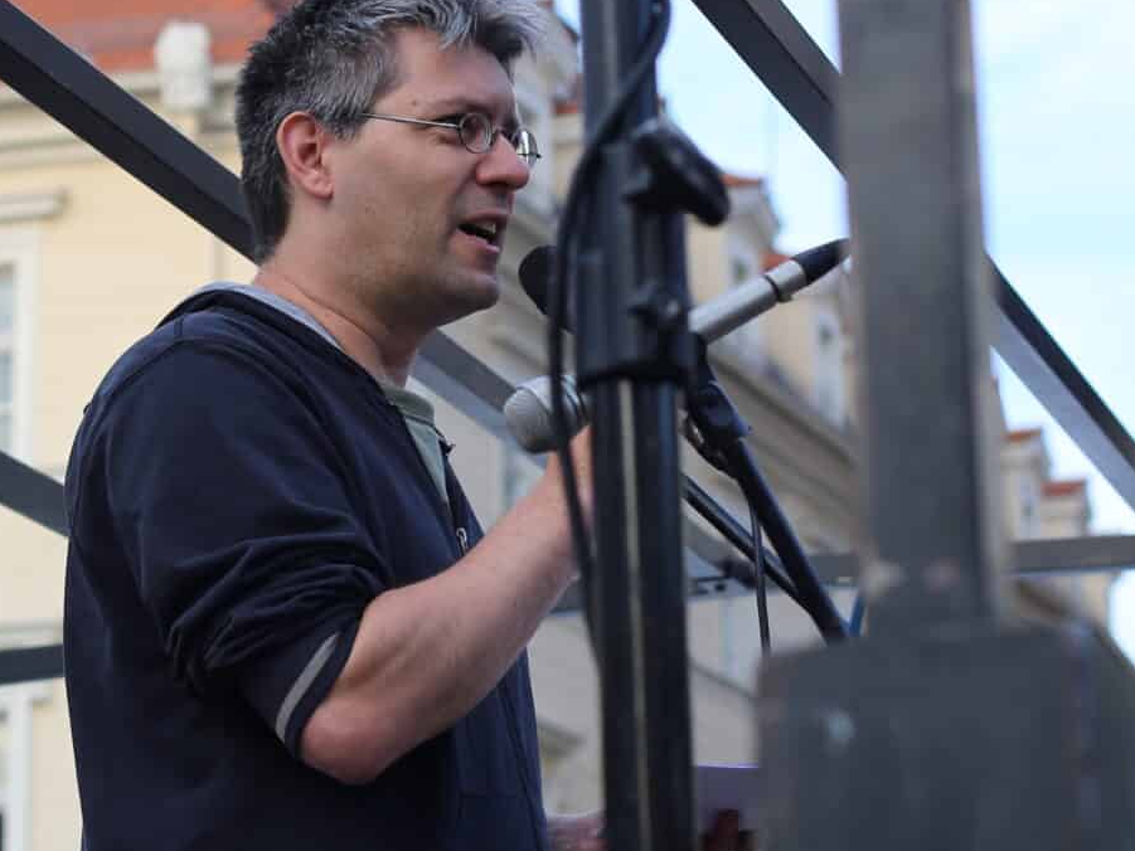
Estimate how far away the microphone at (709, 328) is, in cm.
204.7
